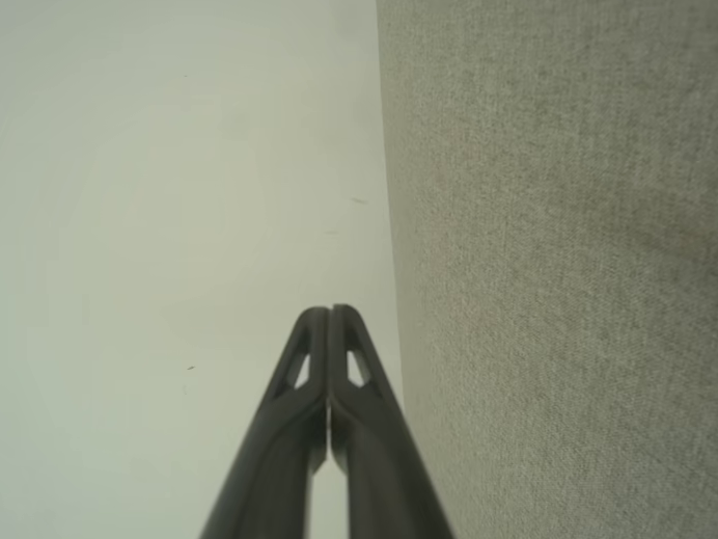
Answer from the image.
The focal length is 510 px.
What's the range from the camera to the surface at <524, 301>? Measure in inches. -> Depth: 7.6 inches.
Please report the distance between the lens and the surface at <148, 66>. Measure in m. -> 0.465 metres or so.
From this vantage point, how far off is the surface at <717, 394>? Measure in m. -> 0.118 metres from the camera.
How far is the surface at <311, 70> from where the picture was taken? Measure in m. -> The camera is 0.493 metres from the surface at <311, 70>.
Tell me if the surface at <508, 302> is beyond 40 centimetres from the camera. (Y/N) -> N.
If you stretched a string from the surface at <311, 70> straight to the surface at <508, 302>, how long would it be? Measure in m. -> approx 0.370 metres
